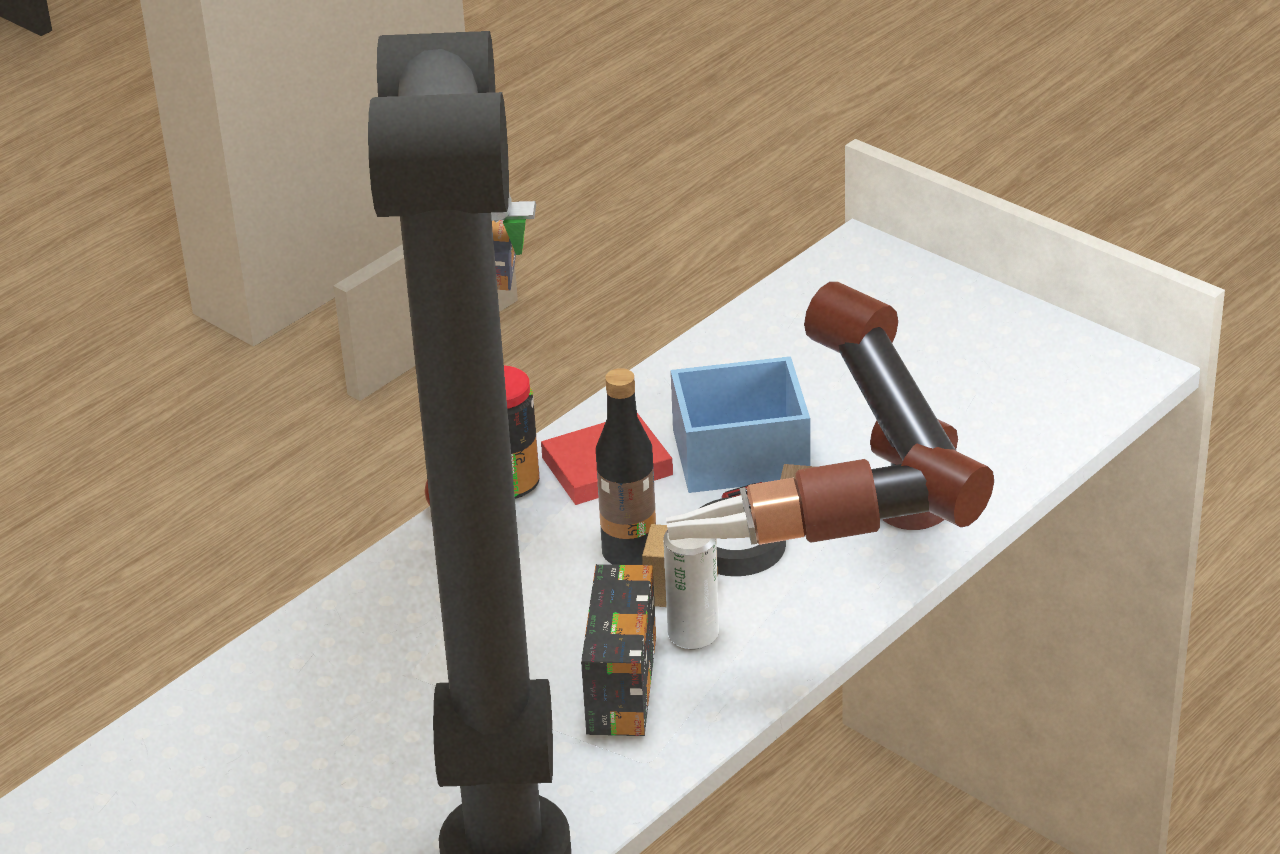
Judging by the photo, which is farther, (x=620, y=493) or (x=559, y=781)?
(x=620, y=493)

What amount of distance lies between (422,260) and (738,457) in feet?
2.95

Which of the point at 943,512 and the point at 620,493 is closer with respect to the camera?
the point at 943,512

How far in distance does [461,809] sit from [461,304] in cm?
61.9

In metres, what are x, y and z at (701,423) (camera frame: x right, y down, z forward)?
(0.070, -0.004, 3.141)

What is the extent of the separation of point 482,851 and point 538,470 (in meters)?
0.61

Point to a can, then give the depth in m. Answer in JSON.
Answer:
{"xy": [691, 591], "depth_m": 2.796}

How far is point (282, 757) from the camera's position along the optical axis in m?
2.75

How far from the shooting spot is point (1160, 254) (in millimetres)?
4965

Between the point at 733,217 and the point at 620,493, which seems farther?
the point at 733,217

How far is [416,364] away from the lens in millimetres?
2283

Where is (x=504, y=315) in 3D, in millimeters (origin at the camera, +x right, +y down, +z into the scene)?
(-240, -198, 4895)

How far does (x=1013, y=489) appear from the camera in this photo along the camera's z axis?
3038 mm

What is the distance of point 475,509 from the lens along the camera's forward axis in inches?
91.89

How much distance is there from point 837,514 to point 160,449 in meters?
2.22

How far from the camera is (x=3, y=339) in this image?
489.9cm

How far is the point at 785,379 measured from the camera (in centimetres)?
312.0

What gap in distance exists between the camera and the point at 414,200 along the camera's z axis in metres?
2.15

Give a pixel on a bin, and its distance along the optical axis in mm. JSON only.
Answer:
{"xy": [739, 422], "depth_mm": 3016}
